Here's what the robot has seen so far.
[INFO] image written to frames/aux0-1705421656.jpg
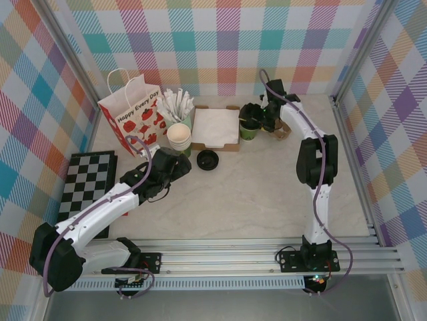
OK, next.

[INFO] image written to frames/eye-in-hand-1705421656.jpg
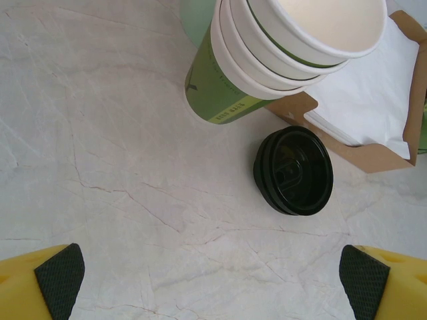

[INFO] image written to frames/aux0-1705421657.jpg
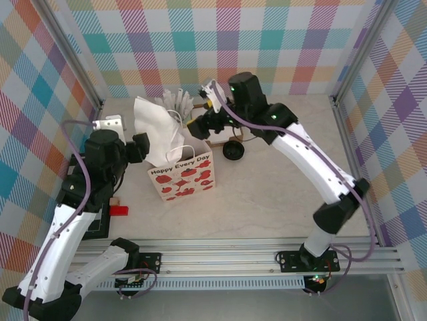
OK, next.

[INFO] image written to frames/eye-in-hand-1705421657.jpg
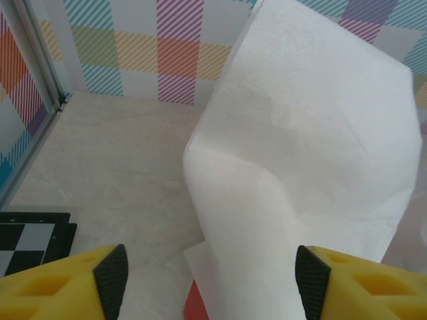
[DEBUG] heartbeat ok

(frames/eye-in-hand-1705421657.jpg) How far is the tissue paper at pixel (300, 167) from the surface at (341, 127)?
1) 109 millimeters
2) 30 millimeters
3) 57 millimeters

2)

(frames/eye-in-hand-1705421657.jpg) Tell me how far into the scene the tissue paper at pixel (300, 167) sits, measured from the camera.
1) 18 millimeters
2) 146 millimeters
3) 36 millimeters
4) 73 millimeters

2)

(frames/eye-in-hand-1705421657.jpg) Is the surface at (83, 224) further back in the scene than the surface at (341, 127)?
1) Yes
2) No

1)

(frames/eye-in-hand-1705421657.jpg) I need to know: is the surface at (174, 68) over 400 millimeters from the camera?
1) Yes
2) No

1)

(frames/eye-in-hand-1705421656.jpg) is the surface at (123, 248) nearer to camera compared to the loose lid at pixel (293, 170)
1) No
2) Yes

2)

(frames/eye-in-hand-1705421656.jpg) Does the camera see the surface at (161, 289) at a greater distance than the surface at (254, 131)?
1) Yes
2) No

2)

